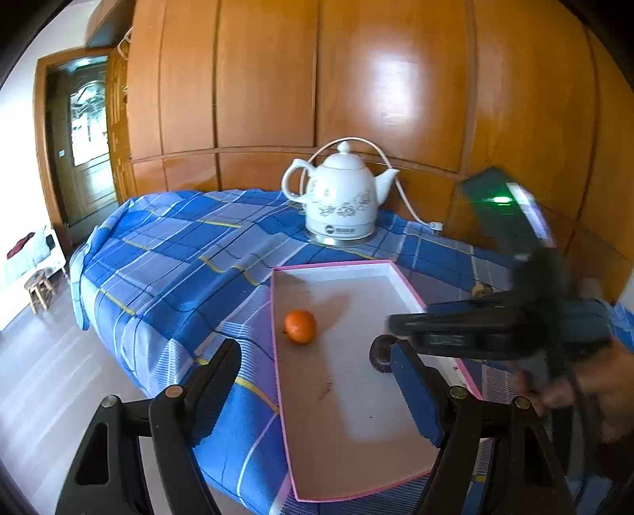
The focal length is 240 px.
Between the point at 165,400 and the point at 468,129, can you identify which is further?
the point at 468,129

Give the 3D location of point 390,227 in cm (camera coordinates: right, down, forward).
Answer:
(18.7, -12.1, 57.2)

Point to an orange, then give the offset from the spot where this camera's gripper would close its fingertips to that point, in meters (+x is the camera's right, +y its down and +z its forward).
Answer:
(300,326), offset (-0.015, 0.019, 0.129)

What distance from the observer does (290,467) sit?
13.8 cm

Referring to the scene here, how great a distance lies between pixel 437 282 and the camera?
1.269 feet

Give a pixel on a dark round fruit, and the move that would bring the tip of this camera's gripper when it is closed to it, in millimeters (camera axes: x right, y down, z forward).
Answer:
(379, 353), offset (68, 45, 109)

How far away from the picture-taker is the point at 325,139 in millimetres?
578

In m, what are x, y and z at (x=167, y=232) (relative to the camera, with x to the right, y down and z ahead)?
(-0.382, -0.114, 0.541)

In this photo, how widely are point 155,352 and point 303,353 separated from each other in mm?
191

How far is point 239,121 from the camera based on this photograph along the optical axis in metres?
0.636

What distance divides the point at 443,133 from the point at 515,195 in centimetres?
50.5

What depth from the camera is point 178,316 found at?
0.305 m

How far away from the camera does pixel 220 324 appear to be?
0.300 meters

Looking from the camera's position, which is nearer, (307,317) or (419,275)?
(307,317)

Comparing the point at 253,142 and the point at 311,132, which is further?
the point at 253,142

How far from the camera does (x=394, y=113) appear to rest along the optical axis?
46.4 cm

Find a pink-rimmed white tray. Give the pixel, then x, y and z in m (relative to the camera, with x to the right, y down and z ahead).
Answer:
(400,277), at (0.127, 0.003, 0.347)

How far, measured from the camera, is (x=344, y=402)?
0.710 feet

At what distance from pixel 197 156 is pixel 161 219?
0.333 m

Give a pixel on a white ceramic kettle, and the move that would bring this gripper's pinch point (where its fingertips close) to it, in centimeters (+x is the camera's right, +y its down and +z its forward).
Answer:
(341,198), offset (4.9, -17.7, 30.0)

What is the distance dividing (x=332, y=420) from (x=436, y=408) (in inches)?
6.49
